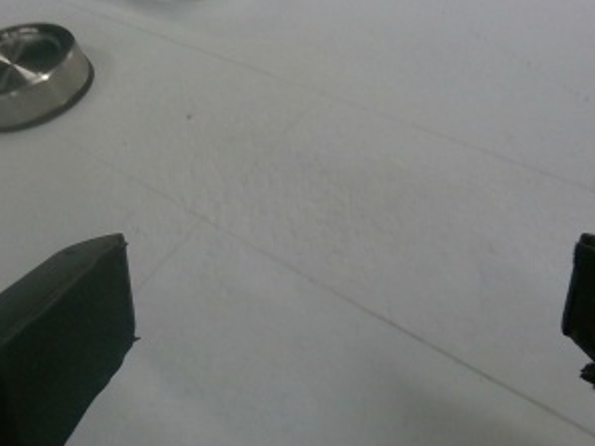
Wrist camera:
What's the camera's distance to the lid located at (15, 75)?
Looks like 9.0 in.
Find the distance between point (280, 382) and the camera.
Close to 5.7 in.
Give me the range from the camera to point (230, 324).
It's 6.2 in away.
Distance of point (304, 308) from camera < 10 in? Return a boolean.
True
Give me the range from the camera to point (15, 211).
About 7.8 in.
